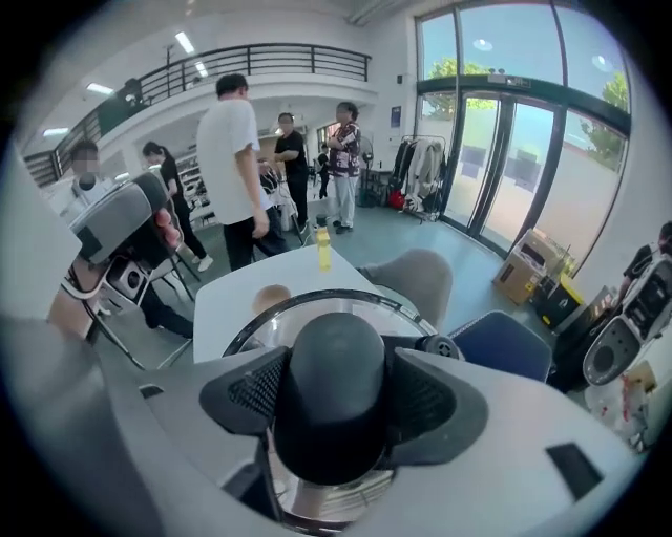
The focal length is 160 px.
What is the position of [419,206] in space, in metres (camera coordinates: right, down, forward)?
(2.286, -1.872, 3.934)

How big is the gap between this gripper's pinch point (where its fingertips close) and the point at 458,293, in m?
2.68

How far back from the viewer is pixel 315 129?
6186 millimetres

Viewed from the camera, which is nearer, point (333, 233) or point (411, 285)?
point (411, 285)

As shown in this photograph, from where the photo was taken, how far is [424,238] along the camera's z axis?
3.24 meters

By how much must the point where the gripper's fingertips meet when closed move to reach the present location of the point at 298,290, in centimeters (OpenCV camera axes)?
(-16.8, 2.4, 59.1)

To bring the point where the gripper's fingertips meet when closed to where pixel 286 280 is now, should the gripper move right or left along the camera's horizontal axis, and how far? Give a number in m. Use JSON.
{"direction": "left", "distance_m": 0.244}

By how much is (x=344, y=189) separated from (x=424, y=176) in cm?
218.5

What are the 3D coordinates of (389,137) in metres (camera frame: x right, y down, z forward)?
(1.637, -4.309, 3.997)

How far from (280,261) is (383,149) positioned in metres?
5.70

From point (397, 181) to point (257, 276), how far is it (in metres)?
5.02

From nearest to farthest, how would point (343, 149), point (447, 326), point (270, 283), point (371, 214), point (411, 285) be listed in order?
1. point (270, 283)
2. point (411, 285)
3. point (447, 326)
4. point (343, 149)
5. point (371, 214)

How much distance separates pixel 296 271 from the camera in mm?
798

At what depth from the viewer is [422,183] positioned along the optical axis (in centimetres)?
331.4

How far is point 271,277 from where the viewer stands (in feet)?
2.54

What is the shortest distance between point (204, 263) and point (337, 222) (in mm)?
2963

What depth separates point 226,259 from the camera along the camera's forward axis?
2749mm

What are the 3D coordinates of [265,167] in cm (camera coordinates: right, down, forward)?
(-105.7, -154.8, 193.9)

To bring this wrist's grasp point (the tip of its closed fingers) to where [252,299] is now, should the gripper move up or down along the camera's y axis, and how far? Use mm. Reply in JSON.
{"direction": "down", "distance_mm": 67}

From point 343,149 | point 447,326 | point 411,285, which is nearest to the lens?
point 411,285

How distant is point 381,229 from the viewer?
3529 millimetres

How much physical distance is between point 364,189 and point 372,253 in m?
3.07

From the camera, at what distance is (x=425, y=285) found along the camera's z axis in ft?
2.80

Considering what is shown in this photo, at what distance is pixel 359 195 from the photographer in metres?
4.88

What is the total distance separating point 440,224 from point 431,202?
656 mm

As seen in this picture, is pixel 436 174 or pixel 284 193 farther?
pixel 436 174

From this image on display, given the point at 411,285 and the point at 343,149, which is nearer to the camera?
the point at 411,285
